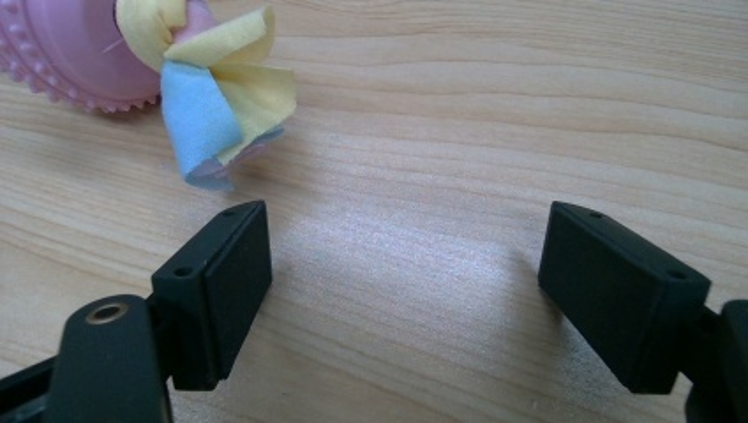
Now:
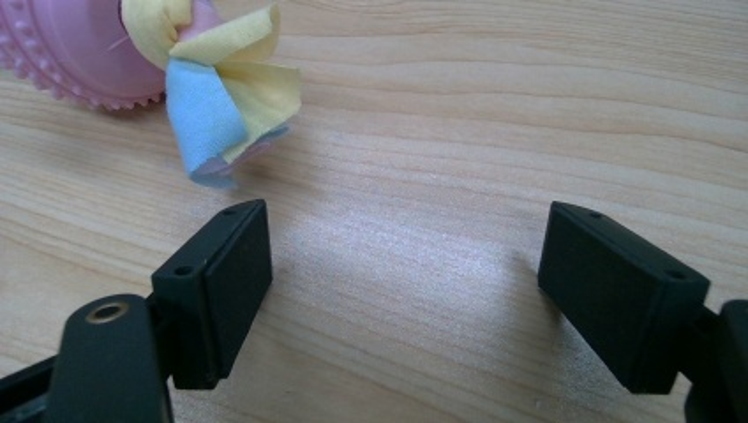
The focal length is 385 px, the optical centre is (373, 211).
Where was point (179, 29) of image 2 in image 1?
[173, 31]
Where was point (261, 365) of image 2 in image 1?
[258, 367]
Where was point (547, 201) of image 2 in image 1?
[545, 201]
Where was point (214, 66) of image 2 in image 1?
[208, 68]
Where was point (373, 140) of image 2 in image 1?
[369, 141]
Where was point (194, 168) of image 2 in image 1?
[190, 170]
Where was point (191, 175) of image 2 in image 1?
[186, 177]
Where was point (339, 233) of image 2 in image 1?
[336, 234]
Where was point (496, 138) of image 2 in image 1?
[493, 138]
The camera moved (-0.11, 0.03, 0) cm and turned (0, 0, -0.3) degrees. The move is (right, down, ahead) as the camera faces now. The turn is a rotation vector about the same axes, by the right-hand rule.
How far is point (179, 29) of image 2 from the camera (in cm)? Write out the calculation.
In image 1: (173, 31)
Lens distortion: small
Without the rotation = (173, 31) rotated by (0, 0, 0.3) degrees = (174, 30)
Disparity in x = 174 - 179 = -5 px, too small to triangulate
Depth by eye ≈ 9.5 cm
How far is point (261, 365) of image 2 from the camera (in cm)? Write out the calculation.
In image 1: (258, 367)
Lens distortion: small
Without the rotation = (258, 367) rotated by (0, 0, 0.3) degrees = (257, 366)
Disparity in x = 257 - 261 = -4 px, too small to triangulate
Depth by eye ≈ 9.2 cm
